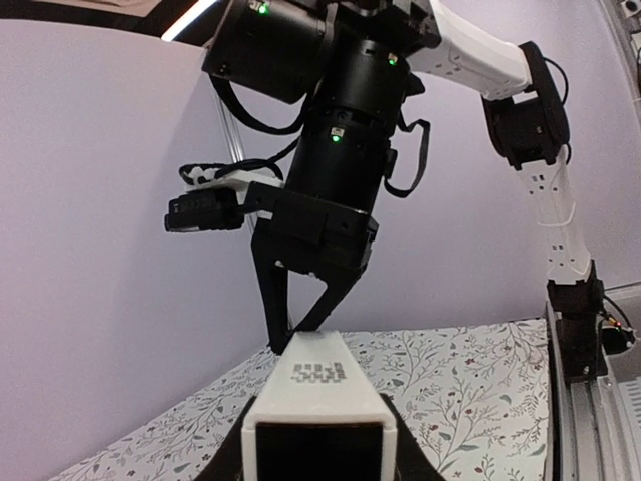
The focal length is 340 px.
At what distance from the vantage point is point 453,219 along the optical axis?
0.714m

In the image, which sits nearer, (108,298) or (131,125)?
(108,298)

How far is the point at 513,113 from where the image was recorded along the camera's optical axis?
0.335 meters

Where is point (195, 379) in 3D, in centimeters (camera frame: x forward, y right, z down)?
(73.6, -29.2, 34.4)

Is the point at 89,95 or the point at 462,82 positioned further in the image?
the point at 89,95

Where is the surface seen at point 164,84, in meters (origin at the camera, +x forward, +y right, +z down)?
(0.809, -0.417, -0.411)

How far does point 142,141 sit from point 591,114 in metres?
1.004

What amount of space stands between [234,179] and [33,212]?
58.7 cm

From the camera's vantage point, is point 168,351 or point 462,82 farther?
point 168,351

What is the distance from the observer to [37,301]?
485 mm

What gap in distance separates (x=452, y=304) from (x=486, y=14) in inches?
25.97

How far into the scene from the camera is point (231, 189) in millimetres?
210

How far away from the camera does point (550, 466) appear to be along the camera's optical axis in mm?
257

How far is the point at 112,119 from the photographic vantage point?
674 mm

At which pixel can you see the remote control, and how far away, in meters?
(318, 385), 0.080 meters

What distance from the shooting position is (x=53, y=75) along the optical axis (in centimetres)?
54.6

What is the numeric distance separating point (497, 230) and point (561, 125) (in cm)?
39.2

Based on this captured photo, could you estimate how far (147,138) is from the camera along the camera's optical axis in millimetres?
752
